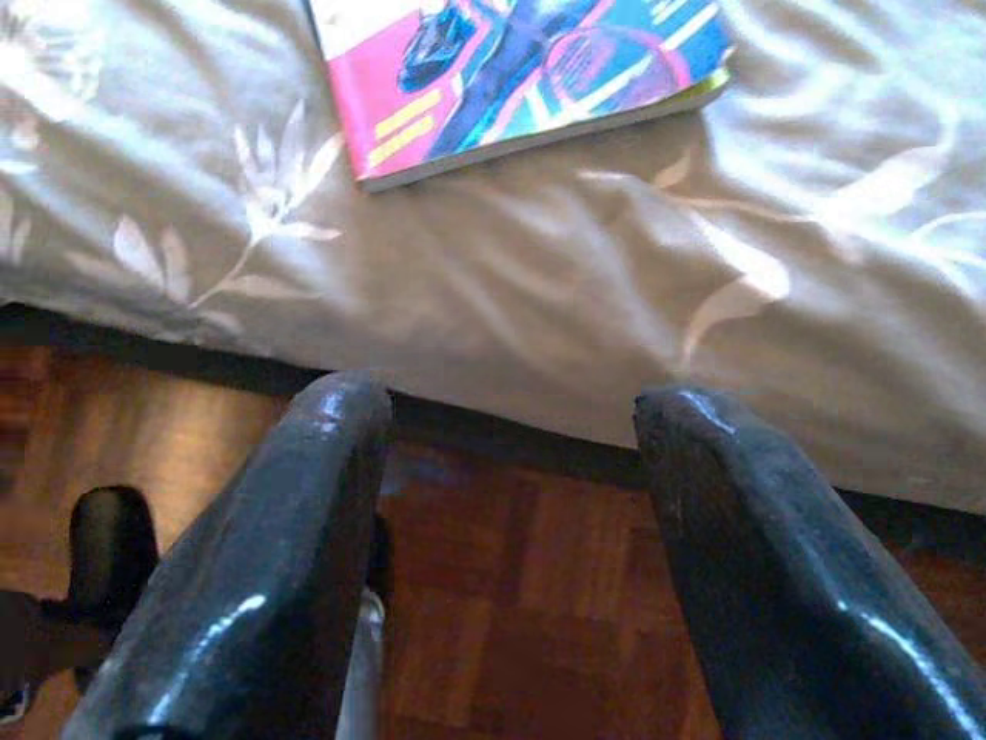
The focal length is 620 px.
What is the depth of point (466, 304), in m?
0.260
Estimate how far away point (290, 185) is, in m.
0.248
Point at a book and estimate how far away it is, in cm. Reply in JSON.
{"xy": [516, 76], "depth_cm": 23.3}
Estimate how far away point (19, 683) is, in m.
0.432
